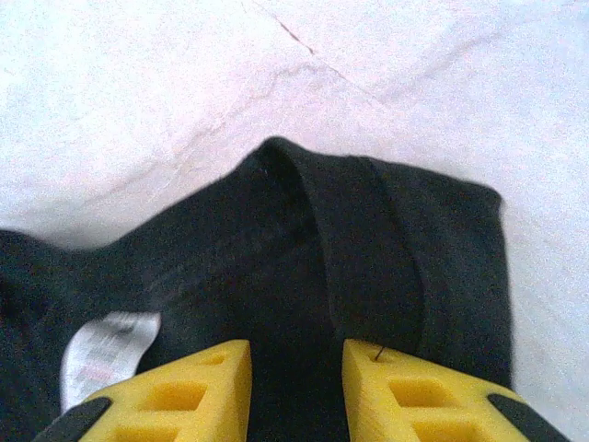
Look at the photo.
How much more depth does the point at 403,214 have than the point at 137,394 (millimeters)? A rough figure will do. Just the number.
38
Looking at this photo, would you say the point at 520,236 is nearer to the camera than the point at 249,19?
yes
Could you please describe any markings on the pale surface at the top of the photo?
It has faint, irregular crack-like lines running across it.
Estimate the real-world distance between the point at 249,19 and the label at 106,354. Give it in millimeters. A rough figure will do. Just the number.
127
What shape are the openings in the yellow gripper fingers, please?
Roughly rectangular
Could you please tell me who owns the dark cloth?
I can't tell from the photo.
